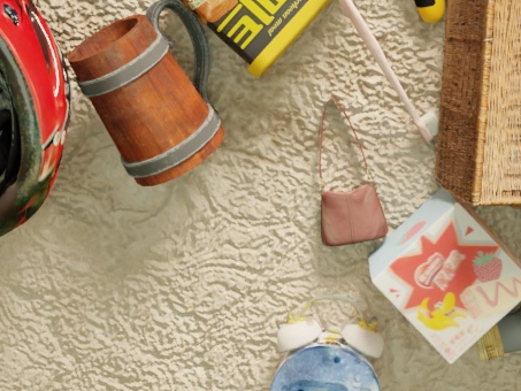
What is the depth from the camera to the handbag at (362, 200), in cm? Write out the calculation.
Opposite edges: (331, 96), (356, 244)
Real span across the view: about 12.2 cm
Span in the image = sqrt((356 - 331)^2 + (244 - 96)^2) = 150 px
Focal length: about 1060 px
Distance = focal length * real span / span in the image = 1060 * 12.2 / 150 = 86.2 cm
